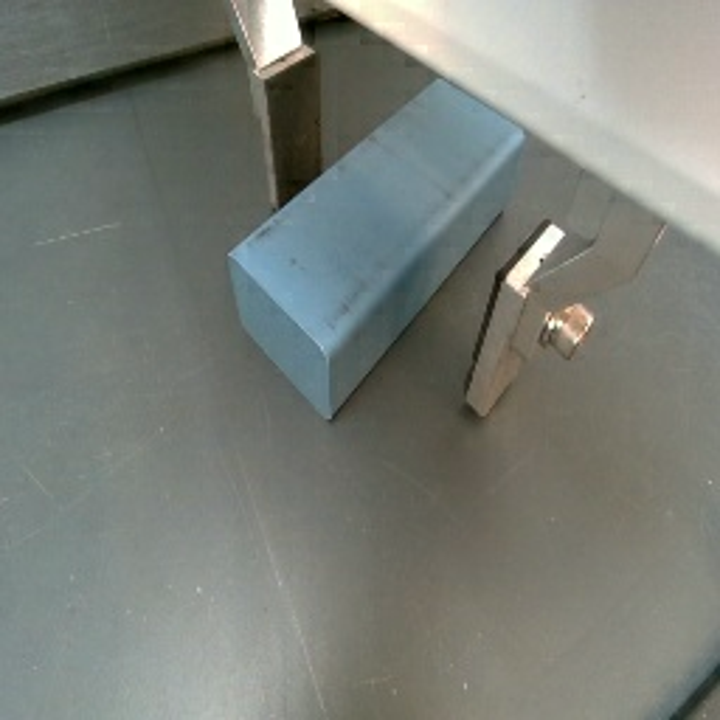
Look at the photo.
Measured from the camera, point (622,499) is 0.121 m away.
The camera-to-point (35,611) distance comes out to 0.105 m.
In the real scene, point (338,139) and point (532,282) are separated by 0.115 m, point to point.
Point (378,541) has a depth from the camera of 0.115 m.
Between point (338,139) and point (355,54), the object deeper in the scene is point (355,54).
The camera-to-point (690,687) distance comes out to 0.101 m.
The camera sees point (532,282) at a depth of 0.106 m.
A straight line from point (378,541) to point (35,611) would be 0.084 m long.
